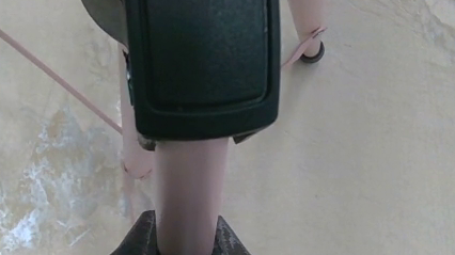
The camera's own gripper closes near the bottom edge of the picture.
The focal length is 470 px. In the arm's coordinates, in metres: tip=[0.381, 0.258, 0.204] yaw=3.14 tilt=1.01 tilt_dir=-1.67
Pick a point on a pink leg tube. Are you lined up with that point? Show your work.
Pink leg tube: at (191, 161)
Spot straight below the gripper: (143, 253)
Gap right in the picture ≈ -0.008 m (as if seen from straight overhead; perspective puts the point's pixel right of the landing spot)
Gap up in the picture ≈ 0.016 m
Picture right, in the arm's axes = (cos(yaw), sin(yaw)) = (cos(3.14), sin(3.14)) = (-1.000, 0.002)
Picture up, in the arm's axes = (-sin(yaw), cos(yaw)) = (-0.002, -1.000)
Move = gap right × picture right + gap up × picture up = -0.008 × (-1.000, 0.002) + 0.016 × (-0.002, -1.000) = (0.008, -0.016) m
New position = tip + move = (0.381, 0.258) + (0.008, -0.016) = (0.389, 0.242) m
Distance to move = √(0.008² + (-0.016)²) = 0.018 m
Lined up (within 0.02 m)? 0.018 < 0.02, so yes
